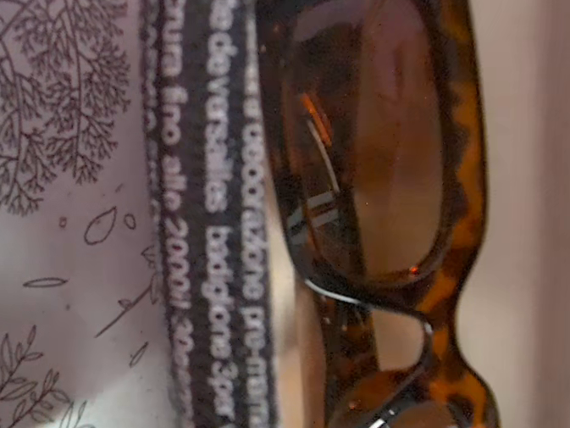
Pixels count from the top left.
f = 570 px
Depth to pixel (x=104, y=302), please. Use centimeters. 11.2 centimeters.
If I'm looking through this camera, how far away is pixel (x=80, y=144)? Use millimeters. About 104 millimeters from the camera.
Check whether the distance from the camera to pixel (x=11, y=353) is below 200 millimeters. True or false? True.
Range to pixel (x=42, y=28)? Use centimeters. Roughly 9.7 centimeters.
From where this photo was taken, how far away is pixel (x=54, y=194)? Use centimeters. About 10.2 centimeters.
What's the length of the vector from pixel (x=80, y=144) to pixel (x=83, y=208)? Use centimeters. 1.2 centimeters
